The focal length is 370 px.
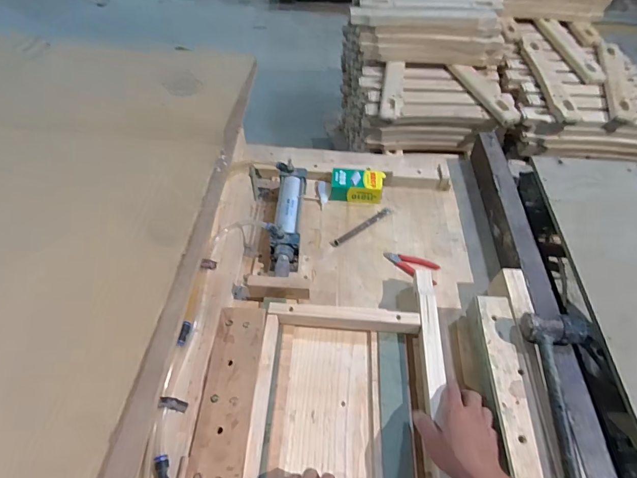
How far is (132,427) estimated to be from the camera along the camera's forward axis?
46.9 centimetres

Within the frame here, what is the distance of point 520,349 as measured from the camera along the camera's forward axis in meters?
0.622

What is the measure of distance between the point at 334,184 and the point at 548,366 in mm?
552

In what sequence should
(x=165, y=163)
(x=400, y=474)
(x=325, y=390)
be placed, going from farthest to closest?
(x=165, y=163), (x=325, y=390), (x=400, y=474)

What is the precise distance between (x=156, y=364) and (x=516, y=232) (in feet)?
2.284

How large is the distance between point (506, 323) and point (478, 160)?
1.484ft

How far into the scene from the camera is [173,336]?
54.4 cm

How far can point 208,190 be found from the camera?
2.357 ft

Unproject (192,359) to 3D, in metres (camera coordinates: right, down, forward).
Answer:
(-0.200, 0.191, 0.594)

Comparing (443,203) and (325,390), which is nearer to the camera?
(325,390)

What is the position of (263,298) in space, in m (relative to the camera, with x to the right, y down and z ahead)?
(-0.106, 0.115, 0.724)

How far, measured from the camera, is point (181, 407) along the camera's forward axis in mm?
551

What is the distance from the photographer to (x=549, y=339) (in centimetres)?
59.0

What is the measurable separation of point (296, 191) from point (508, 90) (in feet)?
3.113

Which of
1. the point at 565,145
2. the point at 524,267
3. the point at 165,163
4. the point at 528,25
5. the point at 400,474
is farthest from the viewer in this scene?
the point at 528,25

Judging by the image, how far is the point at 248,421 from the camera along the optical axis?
0.557 meters

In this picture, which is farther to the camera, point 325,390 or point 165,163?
point 165,163

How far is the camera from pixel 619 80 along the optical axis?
4.114 feet

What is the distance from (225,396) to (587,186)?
34.42 inches

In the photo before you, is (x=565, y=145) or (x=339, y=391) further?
(x=565, y=145)

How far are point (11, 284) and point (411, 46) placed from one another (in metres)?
1.291

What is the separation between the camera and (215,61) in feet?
2.823

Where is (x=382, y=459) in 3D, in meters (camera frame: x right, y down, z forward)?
(0.098, 0.338, 0.568)
